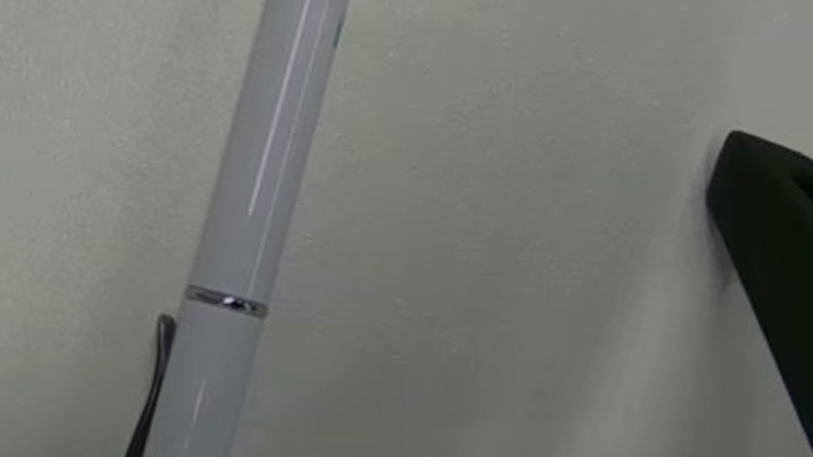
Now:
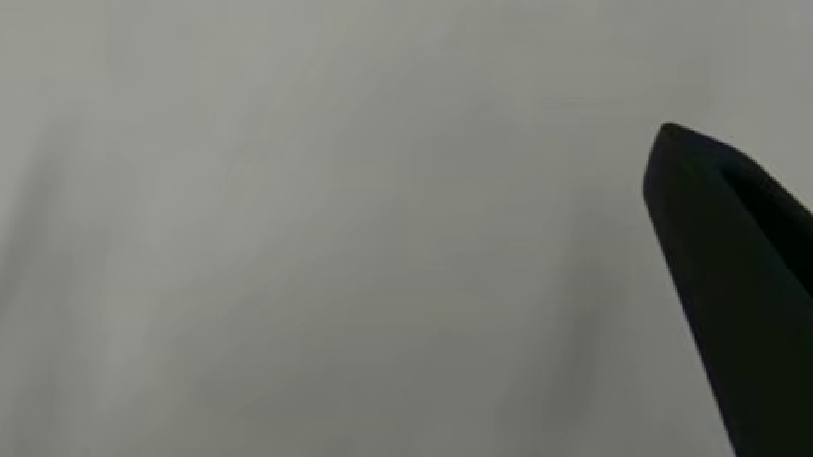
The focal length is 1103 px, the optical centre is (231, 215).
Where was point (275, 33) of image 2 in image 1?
out of view
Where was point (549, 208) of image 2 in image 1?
[640, 118]
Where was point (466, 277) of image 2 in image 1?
[534, 201]
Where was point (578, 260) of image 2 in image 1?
[674, 183]
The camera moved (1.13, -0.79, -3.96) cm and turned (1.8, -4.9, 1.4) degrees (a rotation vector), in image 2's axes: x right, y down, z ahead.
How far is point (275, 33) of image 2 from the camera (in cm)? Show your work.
Match in image 1: out of view, so can't triangulate
Estimated depth ≈ 17.0 cm
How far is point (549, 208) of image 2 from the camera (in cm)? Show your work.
Match in image 1: (640, 118)
Lens distortion: small
Corrected for the turn = (640, 118) rotated by (-1.8, 4.9, -1.4) degrees = (748, 138)
Shift in x = 748 - 549 = 199 px
Pixels from centre = 748 - 231 = 517 px
Depth = (focal length · move right - pixels from centre · move ahead) / shift = (1103 · 1.13 - 517 · (-3.96)) / 199 = (1246.39 - (-2047.32)) / 199 = 3293.71 / 199 = 16.6 cm
